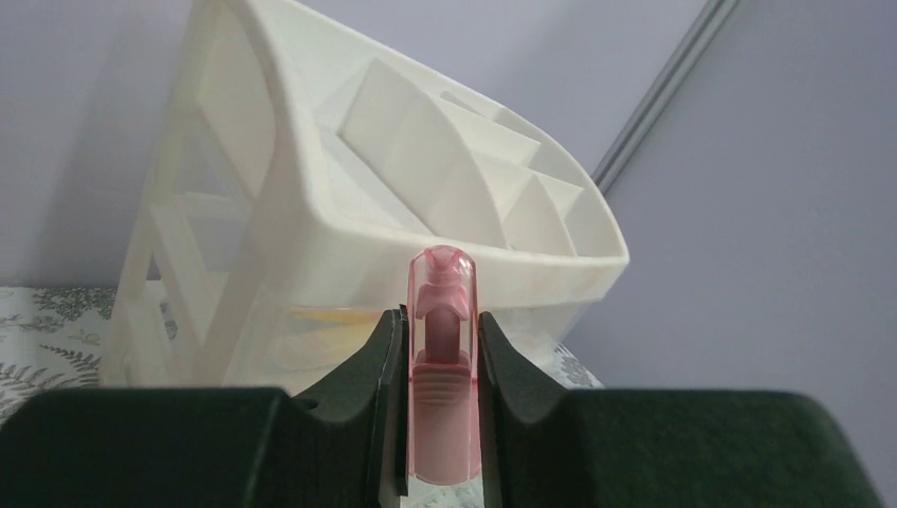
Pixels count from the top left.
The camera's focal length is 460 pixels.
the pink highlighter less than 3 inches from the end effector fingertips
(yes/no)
yes

